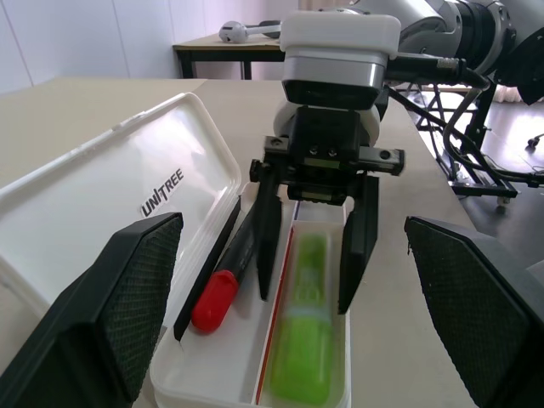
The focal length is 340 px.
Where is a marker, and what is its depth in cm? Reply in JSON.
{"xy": [219, 292], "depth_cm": 18.1}
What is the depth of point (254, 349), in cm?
16.3
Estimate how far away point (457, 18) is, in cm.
23.3
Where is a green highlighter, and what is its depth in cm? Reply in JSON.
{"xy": [301, 369], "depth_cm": 14.8}
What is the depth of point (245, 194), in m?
0.294
